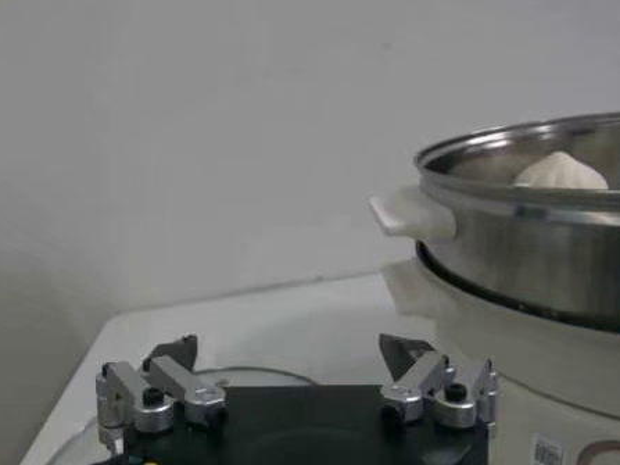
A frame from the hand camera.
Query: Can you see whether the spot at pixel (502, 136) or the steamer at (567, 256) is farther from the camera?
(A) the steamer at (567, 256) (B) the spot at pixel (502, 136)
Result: B
